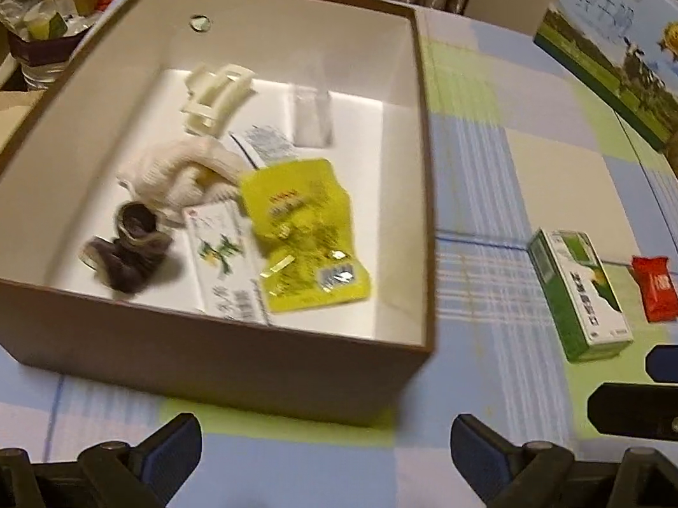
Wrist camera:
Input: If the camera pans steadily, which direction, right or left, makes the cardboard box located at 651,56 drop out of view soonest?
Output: left
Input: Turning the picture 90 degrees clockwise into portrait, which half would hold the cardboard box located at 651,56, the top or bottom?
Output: bottom
